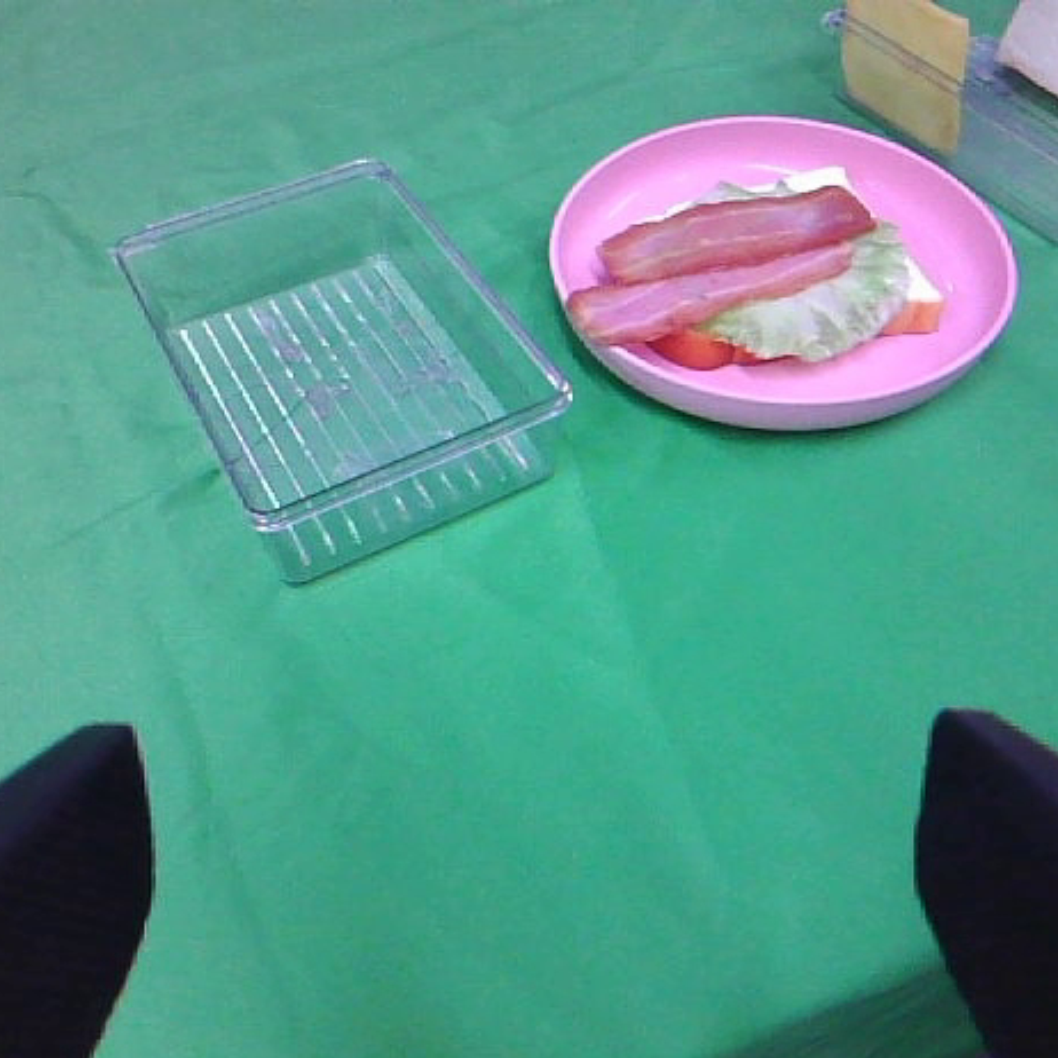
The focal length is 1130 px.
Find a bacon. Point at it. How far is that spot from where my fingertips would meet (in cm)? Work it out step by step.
Where the fingertips would meet: pixel (530, 796), depth ~ 12.1 cm
Bacon: pixel (743, 230), depth ~ 52.6 cm
Forward = object depth - fingertip depth = 52.6 - 12.1 = 40.5 cm
Right of the fingertips ~ 9.9 cm
Down from the fingertips ~ -15.7 cm
Total distance = sqrt(forward**2 + right**2 + down**2) = sqrt(40.5**2 + 9.9**2 + (-15.7)**2) = 44.6 cm
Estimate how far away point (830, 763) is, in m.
0.39
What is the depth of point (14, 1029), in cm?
9.2
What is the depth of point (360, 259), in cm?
56.6
